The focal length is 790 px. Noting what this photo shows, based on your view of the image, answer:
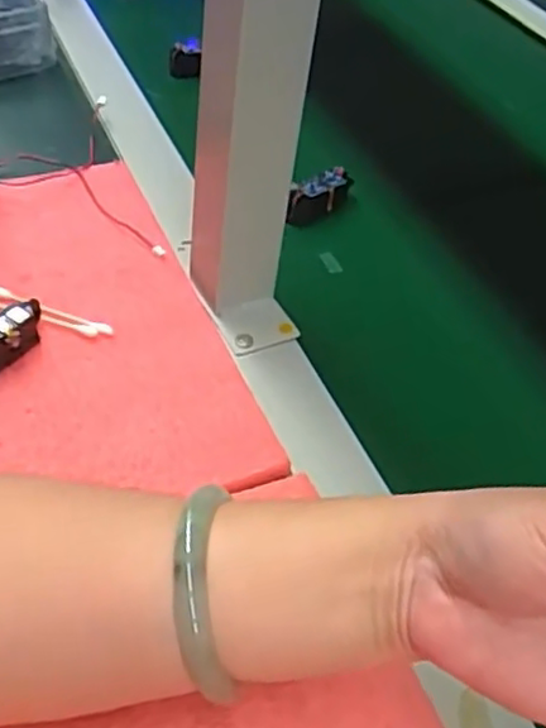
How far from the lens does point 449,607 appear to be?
25.1 centimetres

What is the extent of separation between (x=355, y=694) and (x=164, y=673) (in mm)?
80

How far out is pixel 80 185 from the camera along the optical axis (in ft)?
1.631

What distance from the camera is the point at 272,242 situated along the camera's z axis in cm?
43.3

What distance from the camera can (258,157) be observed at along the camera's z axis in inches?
15.45

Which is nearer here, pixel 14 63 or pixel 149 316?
pixel 149 316

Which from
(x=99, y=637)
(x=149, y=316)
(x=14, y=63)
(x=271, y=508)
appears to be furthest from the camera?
(x=14, y=63)

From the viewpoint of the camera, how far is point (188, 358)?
411 millimetres

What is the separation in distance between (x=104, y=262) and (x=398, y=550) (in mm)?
262

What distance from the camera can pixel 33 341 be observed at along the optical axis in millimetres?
403

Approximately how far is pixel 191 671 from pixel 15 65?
50.8 cm

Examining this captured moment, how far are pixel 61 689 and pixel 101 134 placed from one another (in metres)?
0.408

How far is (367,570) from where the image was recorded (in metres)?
0.262

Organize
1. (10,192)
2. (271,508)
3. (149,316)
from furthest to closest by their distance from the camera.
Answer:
(10,192) → (149,316) → (271,508)

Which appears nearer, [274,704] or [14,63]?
[274,704]

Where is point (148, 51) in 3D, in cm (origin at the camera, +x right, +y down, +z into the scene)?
(-13.4, -33.7, 82.3)

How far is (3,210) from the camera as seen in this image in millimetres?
474

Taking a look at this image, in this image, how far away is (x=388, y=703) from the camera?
12.03 inches

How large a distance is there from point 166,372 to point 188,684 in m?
0.167

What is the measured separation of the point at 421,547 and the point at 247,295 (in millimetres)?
222

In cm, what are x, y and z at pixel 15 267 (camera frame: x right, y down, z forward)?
(-14.7, -5.5, 44.3)

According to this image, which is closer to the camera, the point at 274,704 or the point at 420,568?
the point at 420,568

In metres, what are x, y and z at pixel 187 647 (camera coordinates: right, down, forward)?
(-0.028, 0.091, 0.262)
